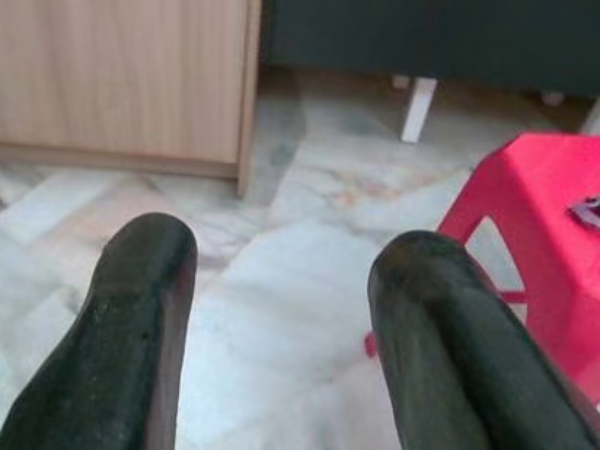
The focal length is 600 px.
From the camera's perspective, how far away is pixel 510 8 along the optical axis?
108.1 cm

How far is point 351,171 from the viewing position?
4.246ft

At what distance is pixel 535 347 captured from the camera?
2.86 inches

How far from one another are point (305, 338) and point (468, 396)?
909 millimetres

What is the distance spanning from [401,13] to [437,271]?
3.558ft

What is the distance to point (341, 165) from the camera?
4.286ft

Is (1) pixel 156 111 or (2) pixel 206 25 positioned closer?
(2) pixel 206 25

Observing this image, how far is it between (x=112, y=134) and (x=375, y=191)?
21.50 inches

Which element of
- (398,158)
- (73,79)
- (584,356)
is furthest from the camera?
(398,158)

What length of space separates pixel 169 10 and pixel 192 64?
9.7 centimetres

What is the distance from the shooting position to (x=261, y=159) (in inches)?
50.44

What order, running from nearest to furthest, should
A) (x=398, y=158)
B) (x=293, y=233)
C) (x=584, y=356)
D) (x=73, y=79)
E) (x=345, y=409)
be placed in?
(x=584, y=356) → (x=345, y=409) → (x=73, y=79) → (x=293, y=233) → (x=398, y=158)

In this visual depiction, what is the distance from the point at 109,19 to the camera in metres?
0.918

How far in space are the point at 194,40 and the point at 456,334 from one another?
94.3cm

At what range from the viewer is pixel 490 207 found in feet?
2.152

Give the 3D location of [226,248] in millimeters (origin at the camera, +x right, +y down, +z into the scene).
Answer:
(-139, 43, 1079)

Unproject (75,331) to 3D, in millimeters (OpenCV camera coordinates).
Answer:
(-27, 13, 67)

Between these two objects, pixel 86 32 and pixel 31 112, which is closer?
pixel 86 32

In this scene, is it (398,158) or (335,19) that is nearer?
(335,19)

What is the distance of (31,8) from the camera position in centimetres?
90.2

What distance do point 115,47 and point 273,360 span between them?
0.573 meters

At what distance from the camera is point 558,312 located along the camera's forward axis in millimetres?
524

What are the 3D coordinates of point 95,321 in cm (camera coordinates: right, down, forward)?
(-2.4, 1.1, 6.8)
